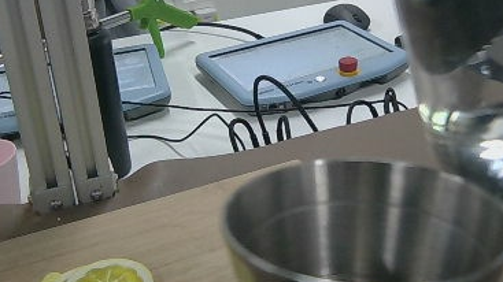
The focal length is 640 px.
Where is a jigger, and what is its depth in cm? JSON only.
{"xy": [370, 264], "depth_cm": 15.1}
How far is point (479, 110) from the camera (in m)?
0.130
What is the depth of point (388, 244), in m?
0.152
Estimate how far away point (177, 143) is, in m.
0.849
